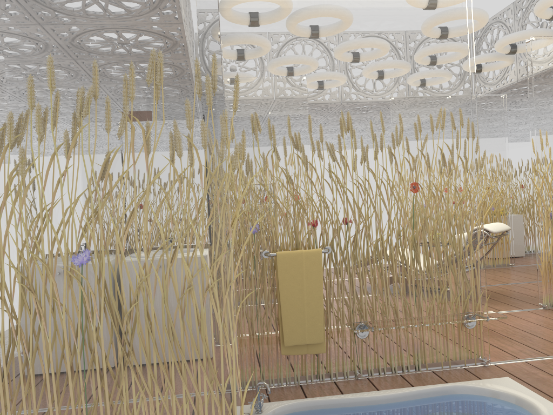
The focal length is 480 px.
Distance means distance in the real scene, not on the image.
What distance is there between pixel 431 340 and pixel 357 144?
136 cm

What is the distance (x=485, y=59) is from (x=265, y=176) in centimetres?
521

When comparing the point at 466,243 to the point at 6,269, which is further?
the point at 466,243

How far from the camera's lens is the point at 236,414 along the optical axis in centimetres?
172

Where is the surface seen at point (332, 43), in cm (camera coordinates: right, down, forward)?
(35, -104, 304)

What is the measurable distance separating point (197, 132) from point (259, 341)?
1.70 metres

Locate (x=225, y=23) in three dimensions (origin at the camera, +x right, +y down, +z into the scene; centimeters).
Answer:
(-31, -113, 295)

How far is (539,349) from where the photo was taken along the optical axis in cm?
346

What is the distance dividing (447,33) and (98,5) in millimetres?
2324

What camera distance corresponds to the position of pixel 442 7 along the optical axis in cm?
313

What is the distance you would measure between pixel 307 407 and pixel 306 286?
27.1 inches

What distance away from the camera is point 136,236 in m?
1.68

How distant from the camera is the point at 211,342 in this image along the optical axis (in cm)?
171

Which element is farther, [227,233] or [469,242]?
[469,242]

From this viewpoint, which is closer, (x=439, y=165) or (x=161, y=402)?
(x=161, y=402)

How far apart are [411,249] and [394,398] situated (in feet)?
3.01

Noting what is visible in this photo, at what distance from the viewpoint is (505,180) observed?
7.21 metres

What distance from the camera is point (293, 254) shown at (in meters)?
2.93

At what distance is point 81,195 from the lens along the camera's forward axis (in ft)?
5.42

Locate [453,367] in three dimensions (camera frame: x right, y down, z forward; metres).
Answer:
(1.16, 1.05, 3.15)

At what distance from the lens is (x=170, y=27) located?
169cm
